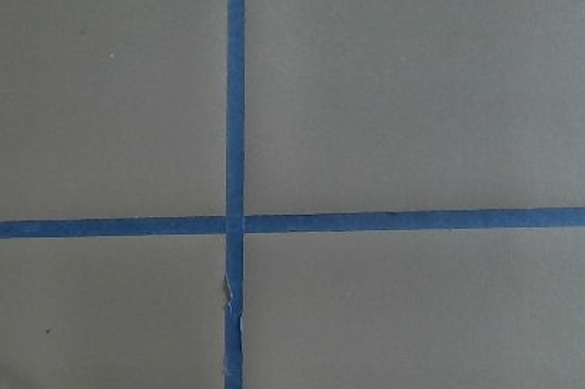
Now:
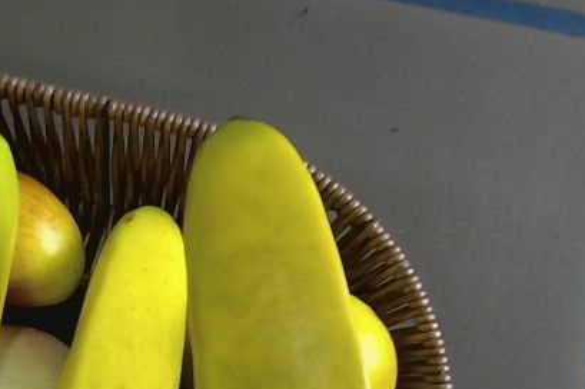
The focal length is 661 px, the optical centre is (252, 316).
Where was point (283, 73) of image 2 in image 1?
out of view
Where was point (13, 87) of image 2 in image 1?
out of view
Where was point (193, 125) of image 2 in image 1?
out of view
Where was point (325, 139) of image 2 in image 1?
[0, 348]
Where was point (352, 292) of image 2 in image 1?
out of view
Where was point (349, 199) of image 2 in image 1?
out of view
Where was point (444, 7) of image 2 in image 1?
[66, 235]
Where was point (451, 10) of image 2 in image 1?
[71, 236]
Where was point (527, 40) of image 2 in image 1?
[130, 246]
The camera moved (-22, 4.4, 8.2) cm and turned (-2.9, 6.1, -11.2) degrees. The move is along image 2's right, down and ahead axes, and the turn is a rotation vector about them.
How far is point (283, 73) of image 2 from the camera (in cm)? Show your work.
In image 1: out of view, so can't triangulate
Depth ≈ 28.9 cm
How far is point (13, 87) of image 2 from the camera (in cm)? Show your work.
In image 1: out of view, so can't triangulate
Depth ≈ 24.2 cm
